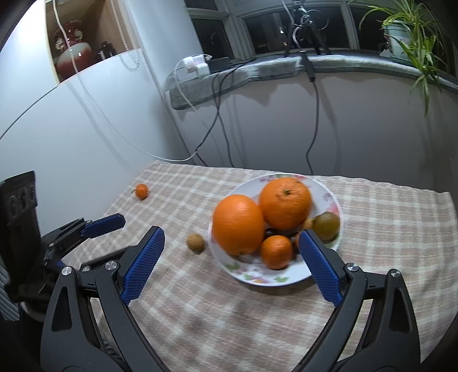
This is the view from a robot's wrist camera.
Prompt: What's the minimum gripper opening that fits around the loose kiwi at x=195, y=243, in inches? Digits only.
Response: 1.2

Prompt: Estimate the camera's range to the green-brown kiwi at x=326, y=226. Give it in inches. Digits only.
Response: 6.6

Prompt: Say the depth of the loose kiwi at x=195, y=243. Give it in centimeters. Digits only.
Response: 24.2

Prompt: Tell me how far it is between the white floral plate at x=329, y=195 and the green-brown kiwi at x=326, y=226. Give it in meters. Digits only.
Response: 0.065

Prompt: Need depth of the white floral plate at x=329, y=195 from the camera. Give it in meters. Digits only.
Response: 0.216

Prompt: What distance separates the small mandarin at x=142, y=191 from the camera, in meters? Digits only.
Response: 0.400

